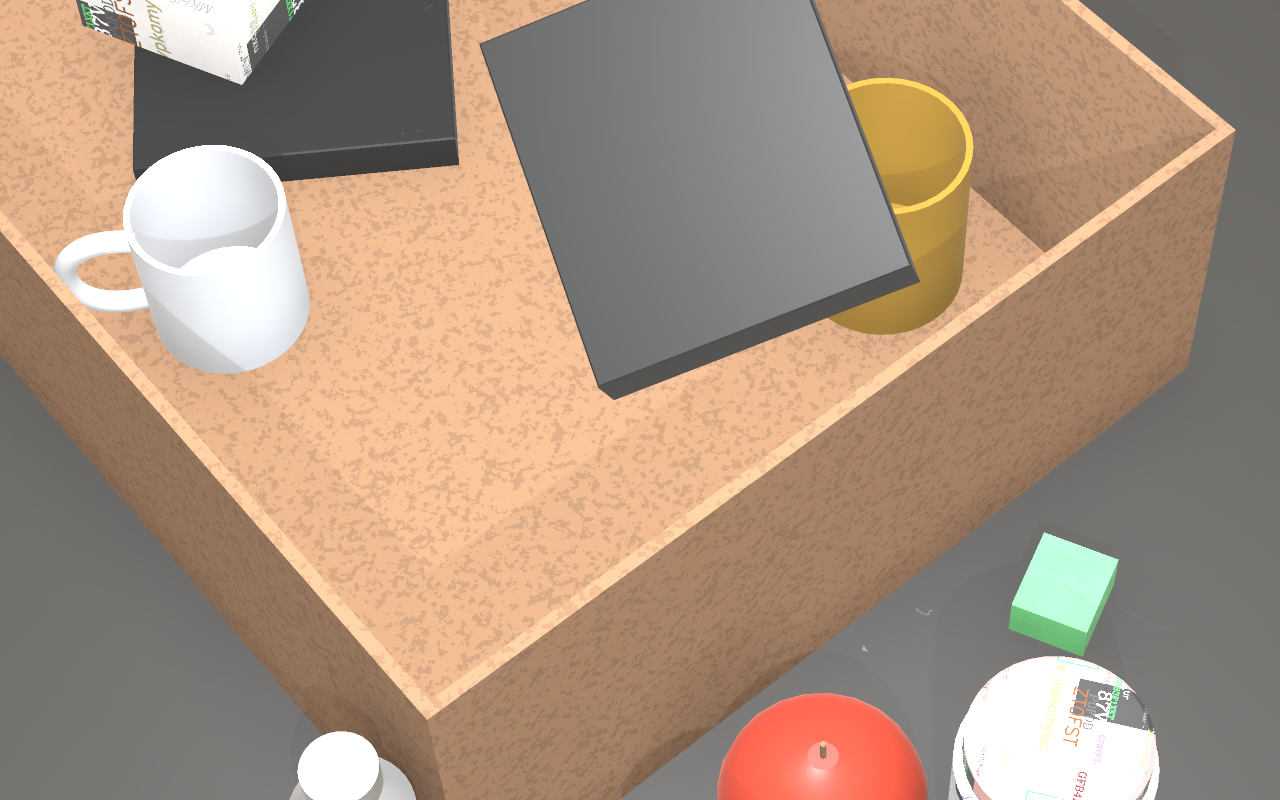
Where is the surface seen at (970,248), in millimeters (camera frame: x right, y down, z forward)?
(151, -69, 1325)

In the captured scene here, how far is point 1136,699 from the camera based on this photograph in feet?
3.466

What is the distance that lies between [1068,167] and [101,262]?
0.444m

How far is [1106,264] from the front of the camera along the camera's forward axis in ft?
3.772

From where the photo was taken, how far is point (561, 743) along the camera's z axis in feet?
3.641

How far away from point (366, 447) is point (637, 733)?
20.8cm

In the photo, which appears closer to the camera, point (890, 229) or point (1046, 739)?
point (1046, 739)

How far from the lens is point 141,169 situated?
52.97 inches

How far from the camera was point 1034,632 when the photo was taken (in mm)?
1213

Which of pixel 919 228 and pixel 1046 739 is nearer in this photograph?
pixel 1046 739

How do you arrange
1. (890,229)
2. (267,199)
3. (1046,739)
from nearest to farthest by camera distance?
(1046,739) < (890,229) < (267,199)

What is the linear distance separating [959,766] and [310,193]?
462 mm

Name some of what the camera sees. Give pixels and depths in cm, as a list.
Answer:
- block (1063, 594): 120.5 cm
- box (695, 177): 121.1 cm

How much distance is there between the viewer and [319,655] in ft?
3.650

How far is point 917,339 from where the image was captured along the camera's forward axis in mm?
1299

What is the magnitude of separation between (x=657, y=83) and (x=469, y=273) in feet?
0.516

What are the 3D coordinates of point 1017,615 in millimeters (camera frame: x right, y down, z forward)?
(157, 90, 1208)

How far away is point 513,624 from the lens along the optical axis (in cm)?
122.9
